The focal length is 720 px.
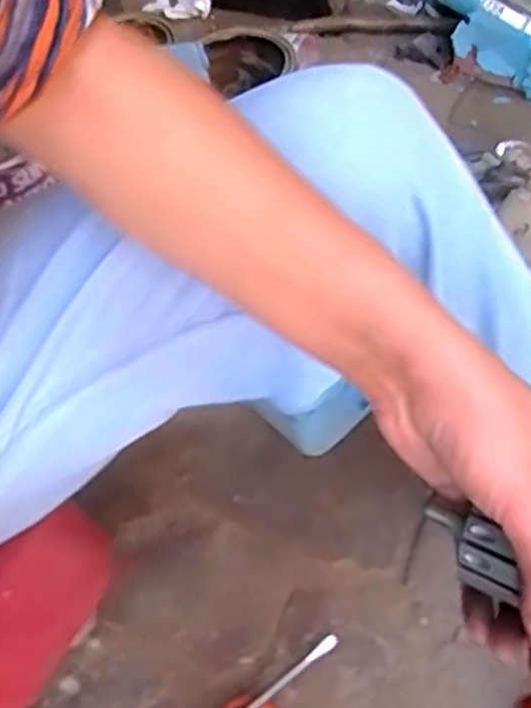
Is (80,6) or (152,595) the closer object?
(80,6)

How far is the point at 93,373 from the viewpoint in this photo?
1.332 ft

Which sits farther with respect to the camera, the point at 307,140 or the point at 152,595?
the point at 152,595

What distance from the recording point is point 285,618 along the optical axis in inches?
26.39

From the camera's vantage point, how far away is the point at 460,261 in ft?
1.334

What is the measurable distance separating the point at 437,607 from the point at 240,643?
167 millimetres

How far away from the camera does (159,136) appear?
1.037 feet

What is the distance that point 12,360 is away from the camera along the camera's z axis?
1.334 ft

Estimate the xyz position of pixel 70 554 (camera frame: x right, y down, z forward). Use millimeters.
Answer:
(-134, 134, 564)

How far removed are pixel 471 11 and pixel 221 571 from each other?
0.767 metres

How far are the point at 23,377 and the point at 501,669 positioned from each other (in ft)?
1.480

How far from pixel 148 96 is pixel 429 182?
6.25 inches

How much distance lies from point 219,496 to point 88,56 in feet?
1.664

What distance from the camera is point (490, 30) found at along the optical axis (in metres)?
0.919

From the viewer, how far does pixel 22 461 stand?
0.421m

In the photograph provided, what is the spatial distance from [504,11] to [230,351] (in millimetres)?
769

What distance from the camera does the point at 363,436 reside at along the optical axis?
746 mm

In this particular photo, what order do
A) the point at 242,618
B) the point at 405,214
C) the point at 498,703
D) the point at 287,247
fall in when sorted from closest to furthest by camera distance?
1. the point at 287,247
2. the point at 405,214
3. the point at 498,703
4. the point at 242,618

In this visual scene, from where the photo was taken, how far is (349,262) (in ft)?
0.964

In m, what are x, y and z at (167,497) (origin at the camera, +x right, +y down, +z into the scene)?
(-0.091, 0.130, 0.748)

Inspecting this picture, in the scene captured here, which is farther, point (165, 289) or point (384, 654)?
point (384, 654)

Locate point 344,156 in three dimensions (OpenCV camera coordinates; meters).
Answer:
(0.044, -0.109, 0.385)

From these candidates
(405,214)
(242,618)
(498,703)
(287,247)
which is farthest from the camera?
(242,618)
